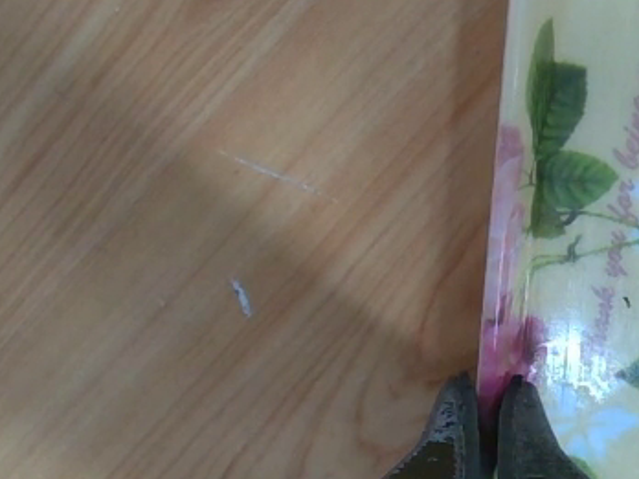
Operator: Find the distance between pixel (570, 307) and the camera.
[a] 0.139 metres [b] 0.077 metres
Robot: [a] 0.139 metres
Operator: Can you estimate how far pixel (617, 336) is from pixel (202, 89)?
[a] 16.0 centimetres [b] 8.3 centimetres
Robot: [b] 8.3 centimetres
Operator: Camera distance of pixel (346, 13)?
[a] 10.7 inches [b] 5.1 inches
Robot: [b] 5.1 inches
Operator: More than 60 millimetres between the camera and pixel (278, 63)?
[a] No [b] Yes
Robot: [b] Yes
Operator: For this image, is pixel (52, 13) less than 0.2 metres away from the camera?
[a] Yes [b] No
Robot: [a] Yes
